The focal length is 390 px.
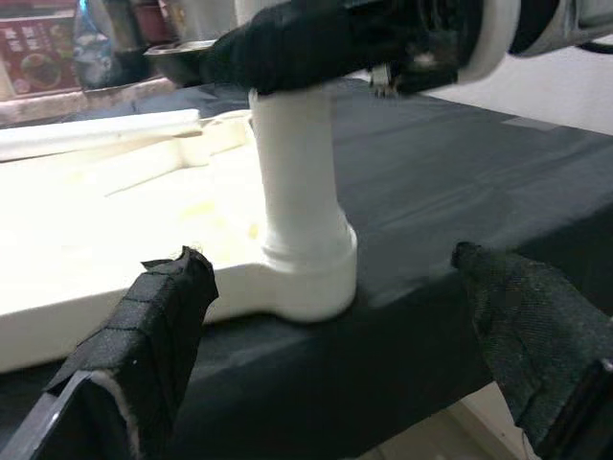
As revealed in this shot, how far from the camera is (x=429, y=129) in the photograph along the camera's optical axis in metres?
0.472

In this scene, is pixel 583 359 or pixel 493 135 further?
pixel 493 135

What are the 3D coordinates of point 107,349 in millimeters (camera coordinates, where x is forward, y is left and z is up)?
(63, 33, -20)

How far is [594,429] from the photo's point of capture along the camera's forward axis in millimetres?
60

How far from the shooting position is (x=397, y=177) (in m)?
0.347

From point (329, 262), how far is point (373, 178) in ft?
0.599

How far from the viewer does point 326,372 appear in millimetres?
181

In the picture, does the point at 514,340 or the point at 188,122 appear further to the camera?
the point at 188,122

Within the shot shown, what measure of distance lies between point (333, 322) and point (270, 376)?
4.1 centimetres

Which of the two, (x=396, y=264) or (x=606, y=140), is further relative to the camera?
(x=606, y=140)

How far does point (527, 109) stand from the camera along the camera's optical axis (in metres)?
0.499

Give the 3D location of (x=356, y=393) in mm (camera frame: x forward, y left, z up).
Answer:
(196, -25, -84)

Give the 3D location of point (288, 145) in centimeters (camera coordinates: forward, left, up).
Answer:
(15.9, 0.8, 3.4)

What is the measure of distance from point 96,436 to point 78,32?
1.241 metres

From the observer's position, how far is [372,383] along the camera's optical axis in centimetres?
19.8

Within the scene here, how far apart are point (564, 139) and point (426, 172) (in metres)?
0.176

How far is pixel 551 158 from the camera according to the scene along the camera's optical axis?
35.8 cm

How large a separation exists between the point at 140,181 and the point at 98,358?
1.073 ft

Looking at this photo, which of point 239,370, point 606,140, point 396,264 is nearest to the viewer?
point 239,370

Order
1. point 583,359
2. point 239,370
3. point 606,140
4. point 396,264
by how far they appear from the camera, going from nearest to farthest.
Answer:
point 583,359
point 239,370
point 396,264
point 606,140

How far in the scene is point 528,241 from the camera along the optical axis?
237 mm

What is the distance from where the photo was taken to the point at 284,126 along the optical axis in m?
0.154
